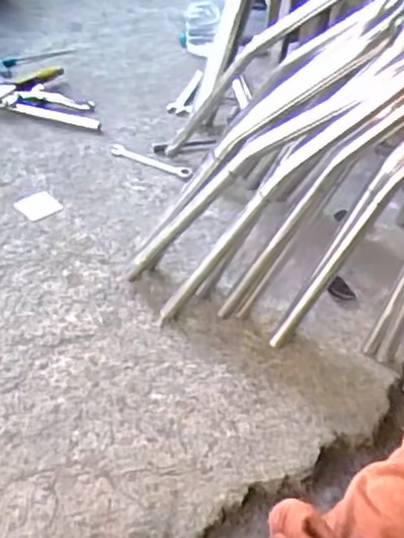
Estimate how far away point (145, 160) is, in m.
1.24
